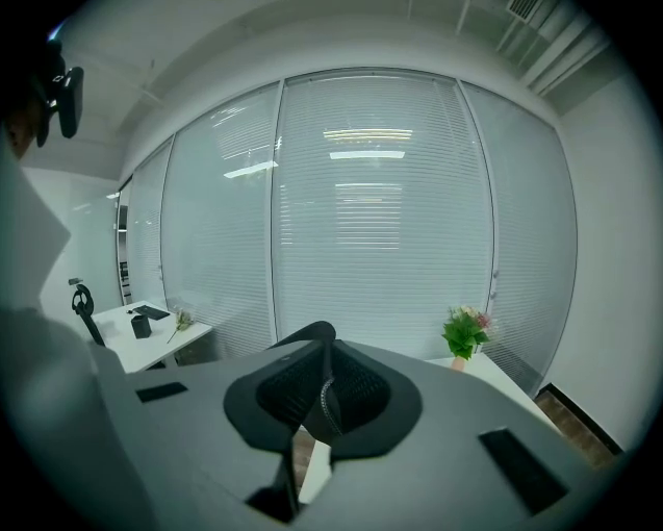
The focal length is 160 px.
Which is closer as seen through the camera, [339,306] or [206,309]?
[339,306]

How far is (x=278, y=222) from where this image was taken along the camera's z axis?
75.2 cm

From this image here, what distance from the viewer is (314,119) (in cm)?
66.4

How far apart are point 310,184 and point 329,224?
220 mm

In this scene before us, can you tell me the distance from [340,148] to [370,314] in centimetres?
82.6

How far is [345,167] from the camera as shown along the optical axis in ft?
2.203

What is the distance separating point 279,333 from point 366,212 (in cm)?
77.8

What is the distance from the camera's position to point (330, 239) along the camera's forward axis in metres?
0.719

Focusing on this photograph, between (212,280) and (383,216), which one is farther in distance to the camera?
(212,280)

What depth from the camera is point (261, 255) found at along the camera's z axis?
779 mm

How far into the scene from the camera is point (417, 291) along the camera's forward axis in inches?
26.58

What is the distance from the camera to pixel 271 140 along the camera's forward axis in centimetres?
70.9

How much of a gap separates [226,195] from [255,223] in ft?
0.983

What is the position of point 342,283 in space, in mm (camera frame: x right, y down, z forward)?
(54, 85, 730)

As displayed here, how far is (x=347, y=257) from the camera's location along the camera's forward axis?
715 mm

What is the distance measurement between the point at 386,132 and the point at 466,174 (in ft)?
1.493

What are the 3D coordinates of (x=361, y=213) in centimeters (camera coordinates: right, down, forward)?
(13.7, -23.3, 68.4)

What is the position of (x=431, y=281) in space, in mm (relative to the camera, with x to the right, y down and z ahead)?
(466, 77, 660)

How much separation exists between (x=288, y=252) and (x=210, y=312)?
29.28 inches

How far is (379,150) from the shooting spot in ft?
2.089
